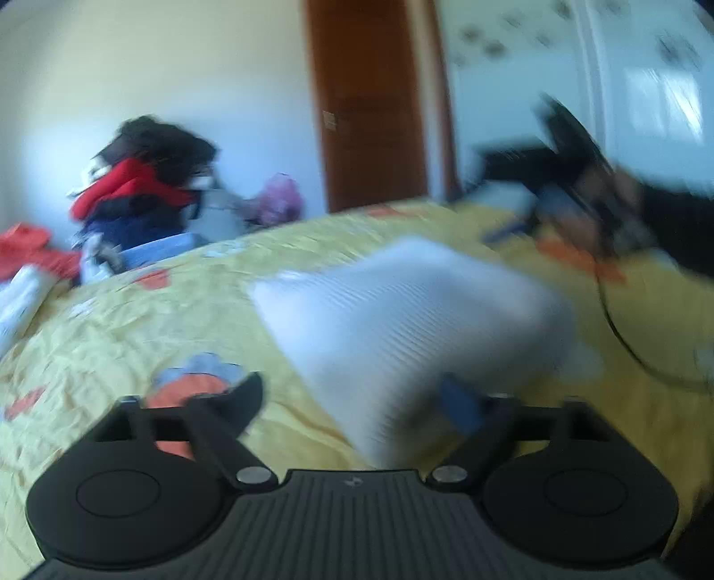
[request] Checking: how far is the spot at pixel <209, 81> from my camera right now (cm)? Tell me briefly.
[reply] The spot at pixel <209, 81> sits 180 centimetres from the camera.
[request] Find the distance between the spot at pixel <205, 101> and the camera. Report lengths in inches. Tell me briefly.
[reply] The distance between the lens and the spot at pixel <205, 101> is 73 inches.
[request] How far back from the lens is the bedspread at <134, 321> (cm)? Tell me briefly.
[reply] The bedspread at <134, 321> has a depth from the camera of 41 centimetres.
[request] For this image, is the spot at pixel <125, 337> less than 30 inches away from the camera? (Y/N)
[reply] Y.
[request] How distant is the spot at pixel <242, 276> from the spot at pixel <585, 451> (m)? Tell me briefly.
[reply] The distance from the spot at pixel <585, 451> to the spot at pixel <242, 276> is 0.52 metres.
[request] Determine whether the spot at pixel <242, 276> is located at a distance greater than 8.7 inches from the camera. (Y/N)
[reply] Y.
